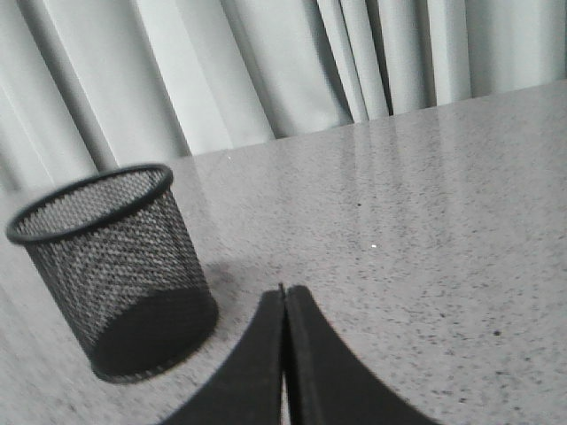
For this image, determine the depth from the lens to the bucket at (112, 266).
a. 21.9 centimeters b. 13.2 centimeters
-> a
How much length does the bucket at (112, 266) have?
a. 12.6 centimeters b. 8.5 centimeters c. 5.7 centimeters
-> a
